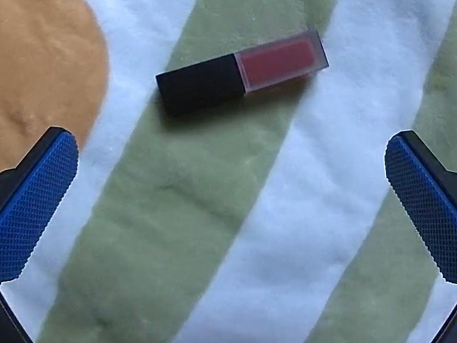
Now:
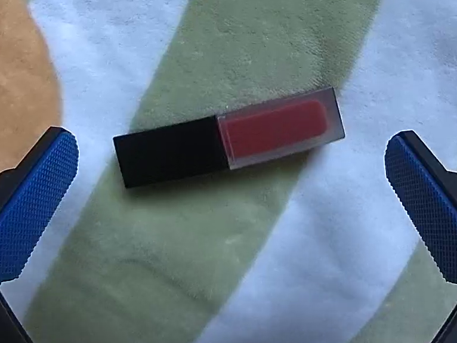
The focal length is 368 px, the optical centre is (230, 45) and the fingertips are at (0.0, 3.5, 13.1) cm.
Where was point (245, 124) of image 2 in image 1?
[255, 59]
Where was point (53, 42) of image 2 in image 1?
[99, 10]
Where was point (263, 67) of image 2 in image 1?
[264, 22]
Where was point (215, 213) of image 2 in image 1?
[234, 138]
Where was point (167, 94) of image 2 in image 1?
[192, 46]
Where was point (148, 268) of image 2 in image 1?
[180, 193]
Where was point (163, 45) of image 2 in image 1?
[188, 8]
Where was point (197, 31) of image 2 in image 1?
out of view
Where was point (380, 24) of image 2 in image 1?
out of view
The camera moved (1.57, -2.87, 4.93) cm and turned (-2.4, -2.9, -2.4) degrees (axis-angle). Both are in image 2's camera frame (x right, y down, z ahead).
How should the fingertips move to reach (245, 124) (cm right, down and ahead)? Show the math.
Same point in image 1: (255, 59)
Lens distortion: small
Corrected for the turn = (255, 59) rotated by (2.4, 2.9, 2.4) degrees = (273, 45)
Shift in y = 45 - 124 = -79 px
Pixels from centre = 45 - 45 = 0 px
Depth = (focal length * move down - pixels from centre * move ahead) / shift = (368 * (-2.87) - 0 * 4.93) / (-79) = (-1056.16 - 0) / (-79) = -1056.16 / (-79) = 13.4 cm
Right of the camera = (x - centre x) * depth / focal length = (245 - 230) * 13.4 / 368 = 0.5 cm
Down from the camera = (y - centre y) * depth / focal length = (124 - 45) * 13.4 / 368 = 2.9 cm
Offset = (right, down, depth) - fingertips = (0.5, 2.9, 13.4) - (0.0, 3.5, 13.1) = (0.5, -0.6, 0.3) cm
Between the fingers? yes
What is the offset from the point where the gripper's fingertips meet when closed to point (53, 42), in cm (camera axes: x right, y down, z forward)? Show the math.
Same point in image 1: (99, 10)
Lens distortion: too large to triangulate
Depth by eye: about 15.2 cm
Right of the camera: about -8.0 cm
Down from the camera: about -0.1 cm
Offset = (right, down, depth) - fingertips = (-8.0, -0.1, 15.2) - (0.0, 3.5, 13.1) = (-8.0, -3.6, 2.1) cm
Between the fingers? no
